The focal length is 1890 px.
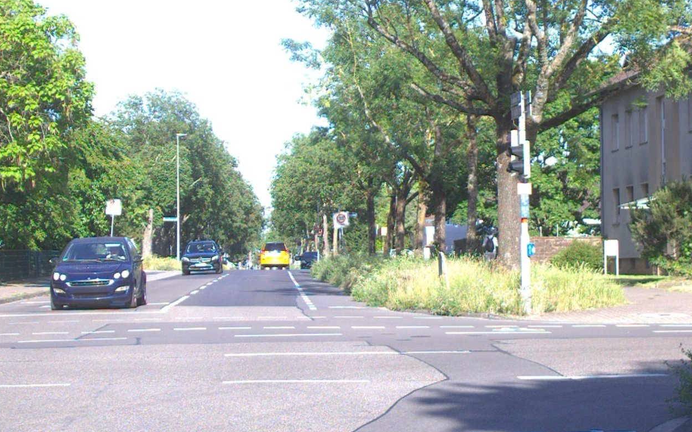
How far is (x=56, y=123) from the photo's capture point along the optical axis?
52.9 m

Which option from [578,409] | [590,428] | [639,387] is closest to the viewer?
[590,428]

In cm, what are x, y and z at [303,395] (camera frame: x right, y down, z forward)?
(-38, 159, 1678)

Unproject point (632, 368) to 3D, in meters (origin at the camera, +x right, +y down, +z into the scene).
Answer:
(2.99, 1.59, 19.82)

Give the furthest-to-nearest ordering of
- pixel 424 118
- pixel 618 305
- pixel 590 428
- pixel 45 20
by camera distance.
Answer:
pixel 424 118
pixel 45 20
pixel 618 305
pixel 590 428

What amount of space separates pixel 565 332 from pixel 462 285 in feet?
25.3

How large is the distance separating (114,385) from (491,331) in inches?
380

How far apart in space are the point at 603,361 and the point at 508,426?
6.82m

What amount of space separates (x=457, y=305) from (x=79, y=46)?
879 inches

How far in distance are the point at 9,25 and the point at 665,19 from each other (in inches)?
921

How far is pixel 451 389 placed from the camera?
17614 mm

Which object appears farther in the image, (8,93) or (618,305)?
(8,93)

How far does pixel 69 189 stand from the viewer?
66.0 m

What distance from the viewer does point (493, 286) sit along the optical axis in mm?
33866

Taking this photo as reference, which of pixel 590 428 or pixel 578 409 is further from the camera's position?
pixel 578 409

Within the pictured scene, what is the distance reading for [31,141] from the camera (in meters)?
53.3

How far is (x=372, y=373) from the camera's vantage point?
64.7ft

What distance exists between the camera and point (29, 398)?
55.4 feet

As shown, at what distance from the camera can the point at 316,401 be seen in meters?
16.1

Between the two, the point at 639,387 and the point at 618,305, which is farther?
the point at 618,305

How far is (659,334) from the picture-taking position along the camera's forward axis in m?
26.2

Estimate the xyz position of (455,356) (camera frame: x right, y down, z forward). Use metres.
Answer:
(1.28, 1.63, 22.20)

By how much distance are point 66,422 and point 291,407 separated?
1.94 meters
